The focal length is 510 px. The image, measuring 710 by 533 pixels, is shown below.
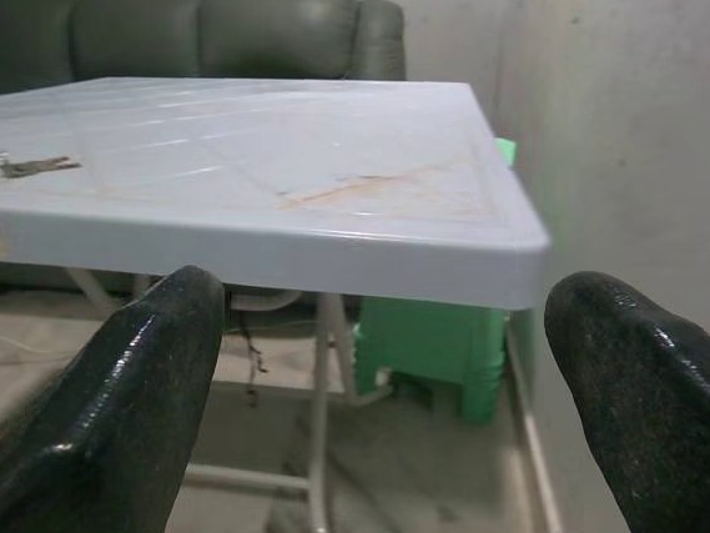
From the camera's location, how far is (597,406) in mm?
84

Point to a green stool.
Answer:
(427, 347)

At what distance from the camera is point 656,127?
2.012 ft

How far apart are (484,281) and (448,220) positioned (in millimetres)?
48

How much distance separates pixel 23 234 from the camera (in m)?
0.342

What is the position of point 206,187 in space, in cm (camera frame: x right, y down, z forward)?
(-11.3, -6.0, 38.3)

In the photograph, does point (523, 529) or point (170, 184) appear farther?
point (523, 529)

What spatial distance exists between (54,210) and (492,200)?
0.300 m

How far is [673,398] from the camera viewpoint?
0.217 ft

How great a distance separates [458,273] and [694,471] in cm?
23.9

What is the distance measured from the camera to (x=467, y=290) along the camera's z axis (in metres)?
0.303

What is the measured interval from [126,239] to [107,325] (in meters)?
0.287

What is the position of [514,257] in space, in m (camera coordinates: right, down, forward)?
(0.091, -0.005, 0.293)

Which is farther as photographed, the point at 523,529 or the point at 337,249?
the point at 523,529

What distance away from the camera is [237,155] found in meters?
0.474

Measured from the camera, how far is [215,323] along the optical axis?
0.098 m

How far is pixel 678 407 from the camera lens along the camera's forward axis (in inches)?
2.58

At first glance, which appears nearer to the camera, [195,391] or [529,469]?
[195,391]
